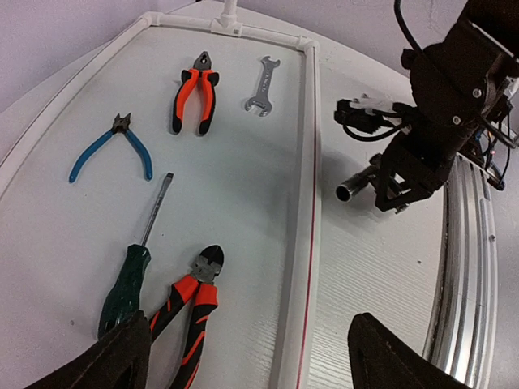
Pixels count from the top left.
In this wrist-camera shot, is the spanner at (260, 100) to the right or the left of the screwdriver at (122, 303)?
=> Right.
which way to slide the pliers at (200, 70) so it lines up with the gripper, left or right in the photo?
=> Right.
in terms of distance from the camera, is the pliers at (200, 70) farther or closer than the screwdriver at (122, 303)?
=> Farther.
